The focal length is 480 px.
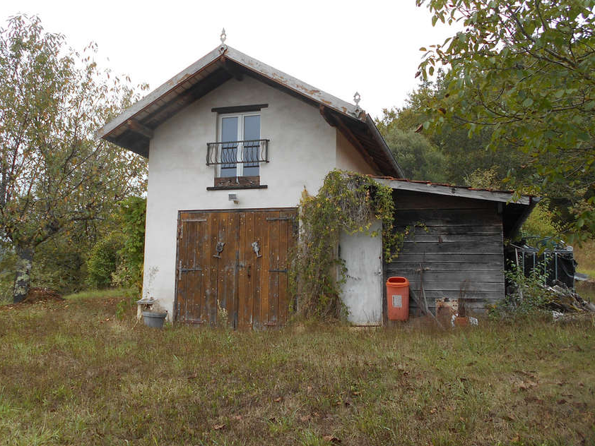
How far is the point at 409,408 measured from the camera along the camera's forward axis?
14.2ft

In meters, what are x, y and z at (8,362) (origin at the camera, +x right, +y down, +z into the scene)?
(-3.74, 1.81, 6.21)

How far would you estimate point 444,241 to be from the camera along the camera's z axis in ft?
30.1

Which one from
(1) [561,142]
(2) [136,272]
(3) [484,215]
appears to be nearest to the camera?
(1) [561,142]

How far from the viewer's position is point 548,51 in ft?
12.3

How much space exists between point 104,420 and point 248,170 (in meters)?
6.36

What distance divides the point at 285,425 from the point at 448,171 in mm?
27413

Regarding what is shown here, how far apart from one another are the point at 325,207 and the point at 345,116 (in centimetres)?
181

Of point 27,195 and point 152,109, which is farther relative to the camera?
point 27,195

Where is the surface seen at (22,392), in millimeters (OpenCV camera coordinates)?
(-2920, 1797, 5112)

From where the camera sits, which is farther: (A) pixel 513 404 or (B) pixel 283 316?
(B) pixel 283 316

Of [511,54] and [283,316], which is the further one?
[283,316]

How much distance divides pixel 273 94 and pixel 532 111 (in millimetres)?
6875

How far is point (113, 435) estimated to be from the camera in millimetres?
4115

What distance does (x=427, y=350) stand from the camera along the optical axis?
6.31 meters

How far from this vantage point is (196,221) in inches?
400

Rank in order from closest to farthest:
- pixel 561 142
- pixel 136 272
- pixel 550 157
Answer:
pixel 561 142 < pixel 550 157 < pixel 136 272

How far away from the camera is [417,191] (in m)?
9.02

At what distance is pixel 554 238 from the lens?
4043 mm

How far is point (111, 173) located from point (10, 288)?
525 centimetres

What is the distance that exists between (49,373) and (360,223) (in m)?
5.63

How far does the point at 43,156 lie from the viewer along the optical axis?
13327mm

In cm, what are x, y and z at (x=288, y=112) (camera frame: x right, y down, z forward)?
(-19, -228, 985)
